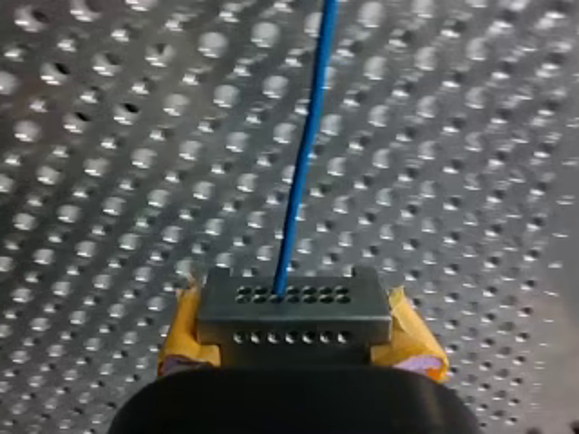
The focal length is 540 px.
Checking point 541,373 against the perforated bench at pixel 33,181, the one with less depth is the perforated bench at pixel 33,181.
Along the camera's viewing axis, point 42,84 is 207 mm out.
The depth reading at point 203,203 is 243 mm.
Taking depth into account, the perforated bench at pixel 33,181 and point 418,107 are 164 mm apart.
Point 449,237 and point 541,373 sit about 130 mm from each other.
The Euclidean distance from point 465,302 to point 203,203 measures 151 mm.
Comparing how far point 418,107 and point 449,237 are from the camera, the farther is point 449,237.
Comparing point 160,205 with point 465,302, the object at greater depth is point 465,302.
